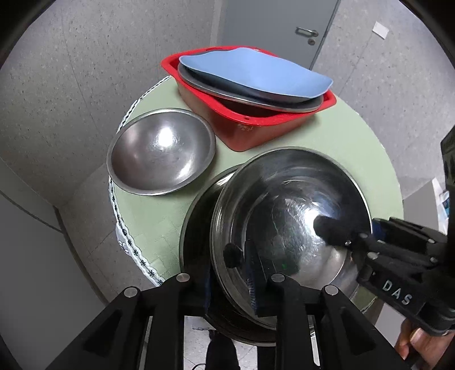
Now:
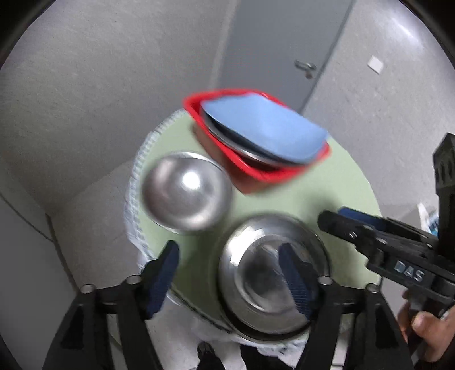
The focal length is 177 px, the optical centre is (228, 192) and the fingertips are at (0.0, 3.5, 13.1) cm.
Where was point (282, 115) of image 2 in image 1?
[276, 63]
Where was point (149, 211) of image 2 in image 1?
[116, 177]
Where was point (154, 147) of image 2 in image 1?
[133, 113]
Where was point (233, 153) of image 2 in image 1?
[214, 100]
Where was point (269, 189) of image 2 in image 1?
[264, 144]
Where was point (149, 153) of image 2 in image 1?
[127, 118]
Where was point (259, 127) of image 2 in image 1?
[248, 72]
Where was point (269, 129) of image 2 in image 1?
[260, 74]
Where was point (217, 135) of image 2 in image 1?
[196, 84]
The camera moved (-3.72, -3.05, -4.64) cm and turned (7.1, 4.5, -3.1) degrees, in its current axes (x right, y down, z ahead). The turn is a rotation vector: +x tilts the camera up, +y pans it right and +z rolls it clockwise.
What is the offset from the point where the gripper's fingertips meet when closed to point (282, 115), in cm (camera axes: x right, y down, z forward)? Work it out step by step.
In image 1: (276, 63)
Lens distortion: too large to triangulate
Depth by eye ≈ 29.9 cm
Right of the camera ≈ 10.2 cm
Down from the camera ≈ -14.5 cm
Offset = (right, down, depth) - fingertips = (10.2, -14.5, 29.9) - (0.0, 3.5, 13.1) = (10.2, -18.0, 16.8) cm
Between the fingers? no
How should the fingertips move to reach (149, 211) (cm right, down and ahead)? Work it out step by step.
In image 1: (116, 177)
Lens distortion: too large to triangulate
Depth by eye ≈ 21.2 cm
Right of the camera ≈ -10.2 cm
Down from the camera ≈ 2.5 cm
Offset = (right, down, depth) - fingertips = (-10.2, 2.5, 21.2) - (0.0, 3.5, 13.1) = (-10.2, -1.0, 8.1) cm
Between the fingers? no
